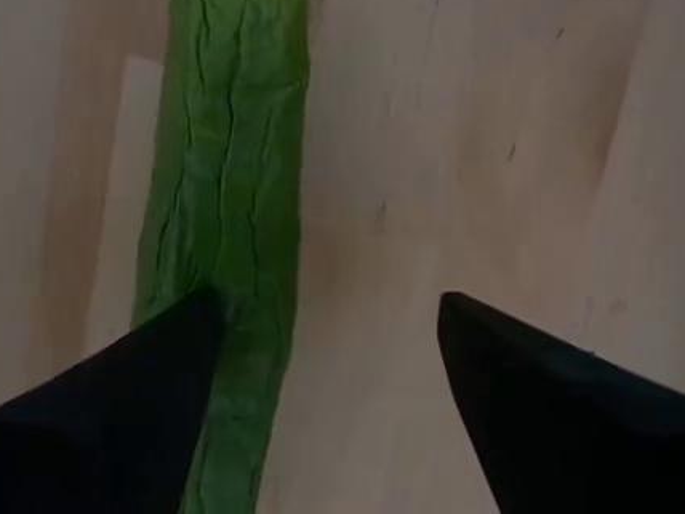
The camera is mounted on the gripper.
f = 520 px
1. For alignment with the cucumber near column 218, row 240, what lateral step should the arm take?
left by 24 mm
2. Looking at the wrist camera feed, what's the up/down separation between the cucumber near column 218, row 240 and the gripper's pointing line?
up by 18 mm
